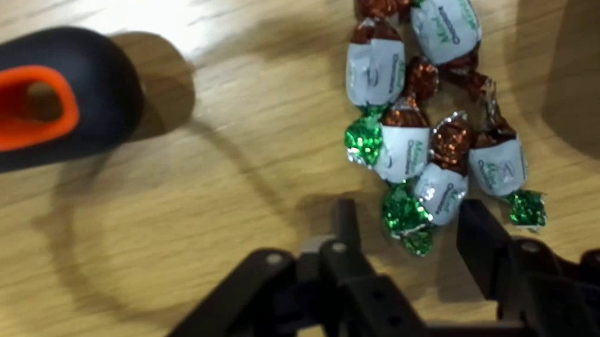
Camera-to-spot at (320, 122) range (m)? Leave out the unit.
0.164

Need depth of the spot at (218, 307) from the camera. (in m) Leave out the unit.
0.099

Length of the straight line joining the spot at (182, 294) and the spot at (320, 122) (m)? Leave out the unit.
0.093

